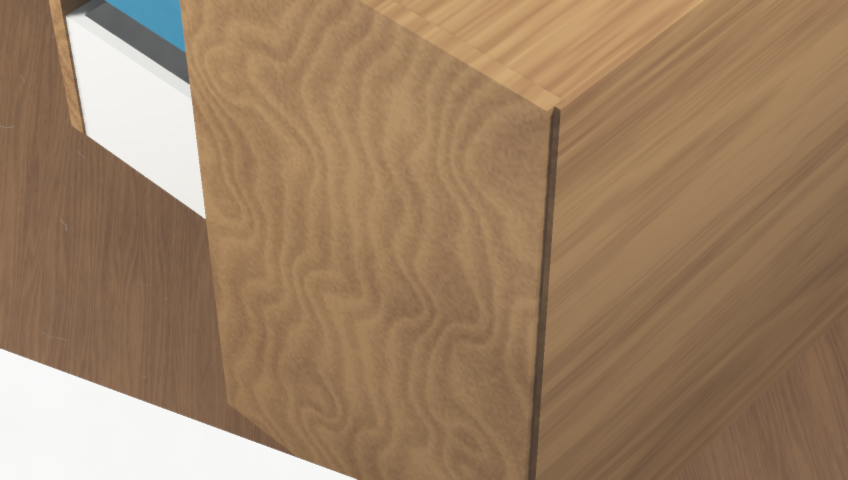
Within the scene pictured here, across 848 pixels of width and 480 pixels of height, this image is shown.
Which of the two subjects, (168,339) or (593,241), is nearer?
(593,241)

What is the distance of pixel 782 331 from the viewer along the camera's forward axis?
120.7cm

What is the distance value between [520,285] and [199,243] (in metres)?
0.47

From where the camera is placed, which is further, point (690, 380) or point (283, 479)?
point (690, 380)

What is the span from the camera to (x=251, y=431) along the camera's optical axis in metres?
1.22

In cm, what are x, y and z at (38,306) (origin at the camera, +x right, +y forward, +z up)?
(-26.6, 129.5, -4.6)

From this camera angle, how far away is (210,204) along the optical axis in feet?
3.60

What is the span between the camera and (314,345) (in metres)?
1.10

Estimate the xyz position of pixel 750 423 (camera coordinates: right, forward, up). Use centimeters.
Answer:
(21.3, 122.2, -12.0)

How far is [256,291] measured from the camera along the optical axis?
111.7 cm

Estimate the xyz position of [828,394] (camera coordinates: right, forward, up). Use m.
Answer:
(0.267, 1.240, -0.102)

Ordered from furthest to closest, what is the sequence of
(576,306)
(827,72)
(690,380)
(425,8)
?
(690,380) > (827,72) > (576,306) > (425,8)

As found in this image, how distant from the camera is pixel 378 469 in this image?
3.713ft

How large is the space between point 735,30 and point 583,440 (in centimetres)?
25.4

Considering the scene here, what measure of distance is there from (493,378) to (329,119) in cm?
16.0

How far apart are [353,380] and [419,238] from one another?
164 mm

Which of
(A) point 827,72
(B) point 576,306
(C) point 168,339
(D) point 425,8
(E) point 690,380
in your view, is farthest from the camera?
(C) point 168,339

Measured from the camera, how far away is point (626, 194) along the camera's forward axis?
3.023 ft

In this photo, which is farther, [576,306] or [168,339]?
[168,339]

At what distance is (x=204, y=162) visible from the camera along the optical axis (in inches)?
42.29

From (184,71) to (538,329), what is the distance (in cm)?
40.5

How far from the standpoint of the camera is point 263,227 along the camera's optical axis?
1067mm

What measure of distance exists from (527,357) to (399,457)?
0.18 meters
